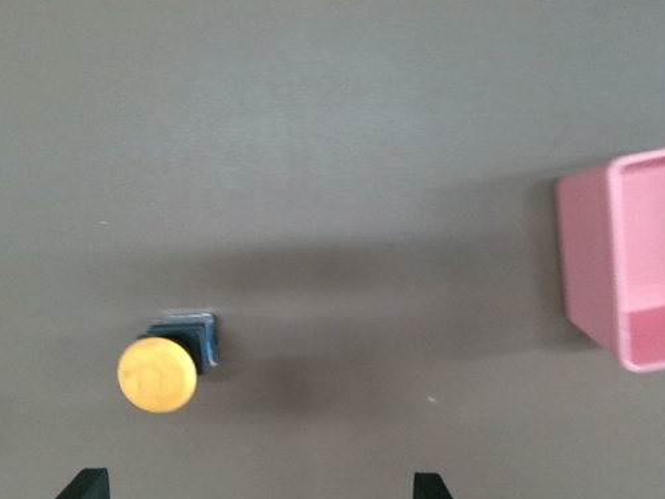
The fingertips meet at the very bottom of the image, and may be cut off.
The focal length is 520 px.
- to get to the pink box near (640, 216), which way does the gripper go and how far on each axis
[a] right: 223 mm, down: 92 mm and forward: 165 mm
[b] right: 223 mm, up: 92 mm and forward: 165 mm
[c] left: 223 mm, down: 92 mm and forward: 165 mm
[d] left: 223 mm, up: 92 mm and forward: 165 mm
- [b]
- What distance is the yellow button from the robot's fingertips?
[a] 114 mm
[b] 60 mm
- [a]
